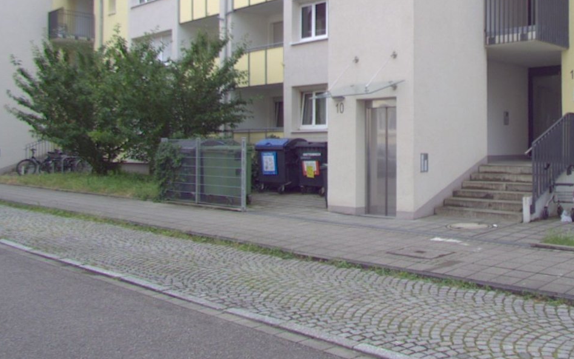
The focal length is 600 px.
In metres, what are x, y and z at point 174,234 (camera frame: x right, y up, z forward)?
(-1.88, -0.90, 11.02)

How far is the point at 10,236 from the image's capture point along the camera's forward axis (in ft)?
39.6

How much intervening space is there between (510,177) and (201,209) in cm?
686

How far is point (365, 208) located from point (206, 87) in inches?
336

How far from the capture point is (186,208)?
14.6 meters

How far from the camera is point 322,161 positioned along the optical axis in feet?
49.8

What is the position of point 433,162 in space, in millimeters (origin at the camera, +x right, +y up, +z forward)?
(2757, 287, 11196)

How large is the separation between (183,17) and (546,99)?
1475 cm

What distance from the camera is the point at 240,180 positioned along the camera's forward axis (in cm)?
1379

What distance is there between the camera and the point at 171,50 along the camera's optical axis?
25386mm

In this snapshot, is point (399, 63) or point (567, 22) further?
point (567, 22)

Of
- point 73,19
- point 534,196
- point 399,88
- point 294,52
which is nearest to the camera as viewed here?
point 534,196

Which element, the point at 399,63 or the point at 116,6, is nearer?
the point at 399,63

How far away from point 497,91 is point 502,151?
1510 mm

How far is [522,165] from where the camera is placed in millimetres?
12929

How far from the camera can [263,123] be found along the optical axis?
76.5 ft

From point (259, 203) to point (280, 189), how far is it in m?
1.53

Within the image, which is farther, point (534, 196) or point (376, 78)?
point (376, 78)

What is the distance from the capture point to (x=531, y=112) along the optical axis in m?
15.5

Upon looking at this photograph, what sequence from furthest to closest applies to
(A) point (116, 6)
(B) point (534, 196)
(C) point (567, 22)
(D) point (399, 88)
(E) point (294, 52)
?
1. (A) point (116, 6)
2. (E) point (294, 52)
3. (C) point (567, 22)
4. (D) point (399, 88)
5. (B) point (534, 196)

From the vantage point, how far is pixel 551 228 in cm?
927

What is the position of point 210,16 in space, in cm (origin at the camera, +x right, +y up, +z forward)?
(-287, 598, 2337)

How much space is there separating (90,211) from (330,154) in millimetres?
5626
